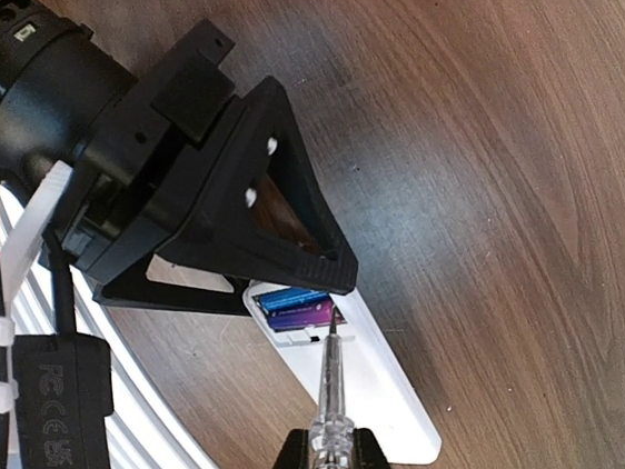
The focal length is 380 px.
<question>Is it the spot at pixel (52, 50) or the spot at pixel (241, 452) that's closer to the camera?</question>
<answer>That would be the spot at pixel (52, 50).</answer>
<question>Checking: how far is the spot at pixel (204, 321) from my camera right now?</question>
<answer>The spot at pixel (204, 321) sits about 20.4 cm away.</answer>
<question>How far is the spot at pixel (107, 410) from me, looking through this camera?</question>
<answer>Around 7.9 cm.</answer>
